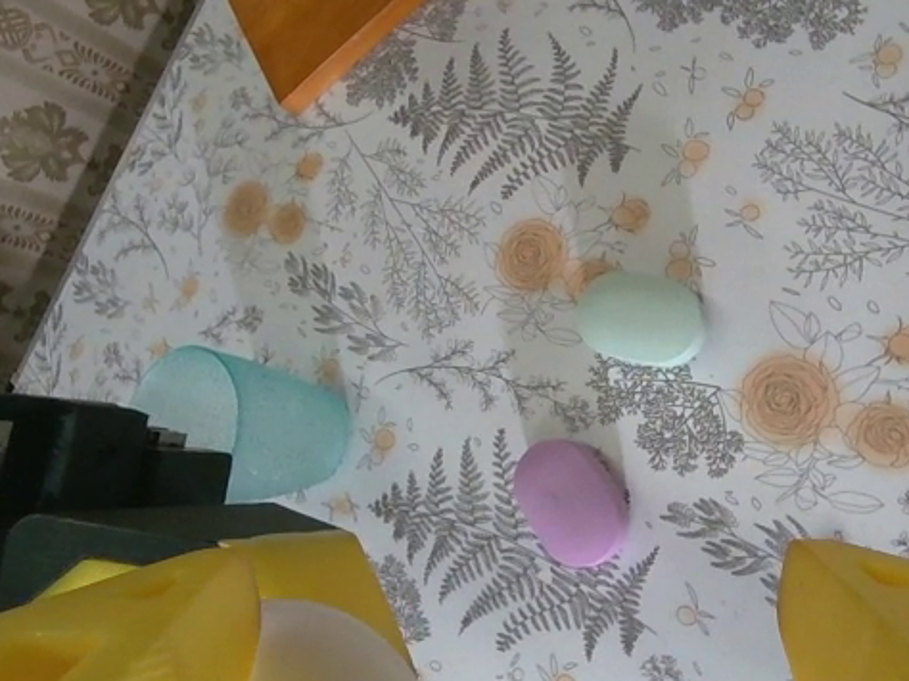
Sliding the camera sideways to centre the blue cup, which way should it move, right or left?
Answer:
Left.
Turned upside down by a half turn, would the image show the blue cup in its left half?
Answer:
No.
